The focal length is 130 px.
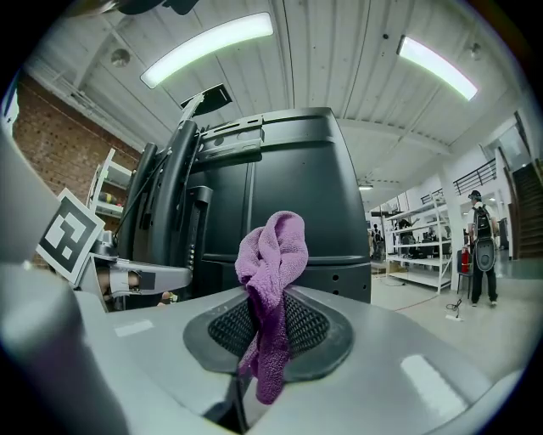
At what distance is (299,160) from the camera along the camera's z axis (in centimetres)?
33.3

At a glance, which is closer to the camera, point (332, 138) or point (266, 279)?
point (266, 279)

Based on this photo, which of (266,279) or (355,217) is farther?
(355,217)

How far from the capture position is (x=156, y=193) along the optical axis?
0.243 meters

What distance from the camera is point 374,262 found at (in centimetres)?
417.4

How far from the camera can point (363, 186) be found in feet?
10.832

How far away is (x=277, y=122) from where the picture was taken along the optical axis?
1.290 ft

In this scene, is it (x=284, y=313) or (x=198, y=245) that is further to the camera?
(x=198, y=245)

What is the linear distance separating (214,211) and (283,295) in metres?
0.313

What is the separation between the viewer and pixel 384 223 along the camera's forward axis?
13.813ft

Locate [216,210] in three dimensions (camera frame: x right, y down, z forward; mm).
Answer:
(-152, -25, 342)

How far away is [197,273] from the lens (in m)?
0.298

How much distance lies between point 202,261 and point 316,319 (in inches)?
12.63

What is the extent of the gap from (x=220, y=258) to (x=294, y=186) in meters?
0.260

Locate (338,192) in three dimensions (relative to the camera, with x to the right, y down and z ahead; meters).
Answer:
(0.162, -0.065, 0.291)

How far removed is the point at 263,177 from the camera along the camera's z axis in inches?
13.36

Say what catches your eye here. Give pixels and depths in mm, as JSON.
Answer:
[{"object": "cloth", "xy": [272, 263], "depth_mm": 101}]

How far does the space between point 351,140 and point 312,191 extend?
2.453 meters
